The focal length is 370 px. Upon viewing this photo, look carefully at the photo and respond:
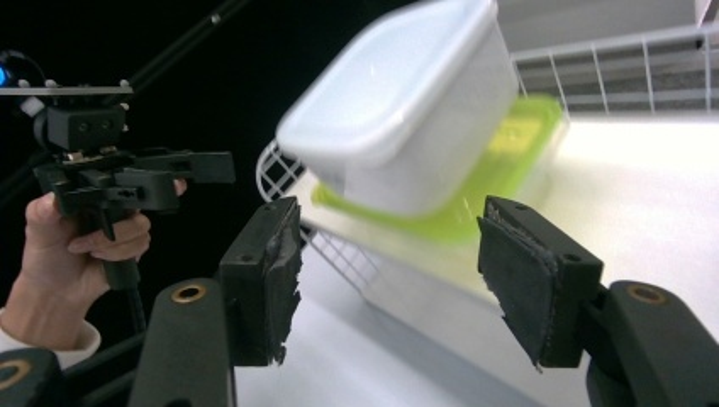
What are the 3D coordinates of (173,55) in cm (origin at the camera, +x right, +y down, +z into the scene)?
(-51.9, -41.5, 102.7)

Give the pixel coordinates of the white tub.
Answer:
(407,109)

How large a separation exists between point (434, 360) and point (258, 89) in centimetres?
101.3

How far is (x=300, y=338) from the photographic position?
0.542 m

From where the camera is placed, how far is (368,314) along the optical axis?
50.6 centimetres

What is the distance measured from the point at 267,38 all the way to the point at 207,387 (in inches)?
49.03

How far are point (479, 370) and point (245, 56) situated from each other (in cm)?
107.9

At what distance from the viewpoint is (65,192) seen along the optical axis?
0.233 meters

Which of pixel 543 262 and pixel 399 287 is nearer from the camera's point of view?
pixel 543 262

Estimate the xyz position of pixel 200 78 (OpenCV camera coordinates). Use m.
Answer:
(-0.464, -0.365, 1.079)

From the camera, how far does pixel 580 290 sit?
70mm

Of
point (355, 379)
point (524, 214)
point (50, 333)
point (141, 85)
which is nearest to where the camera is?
point (524, 214)

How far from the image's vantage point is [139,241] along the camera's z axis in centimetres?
30.3

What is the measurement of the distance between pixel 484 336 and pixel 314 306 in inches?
10.91

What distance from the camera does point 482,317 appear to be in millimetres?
398

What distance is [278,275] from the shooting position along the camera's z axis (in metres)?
0.080

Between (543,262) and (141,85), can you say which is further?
(141,85)

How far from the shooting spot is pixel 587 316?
0.069 meters
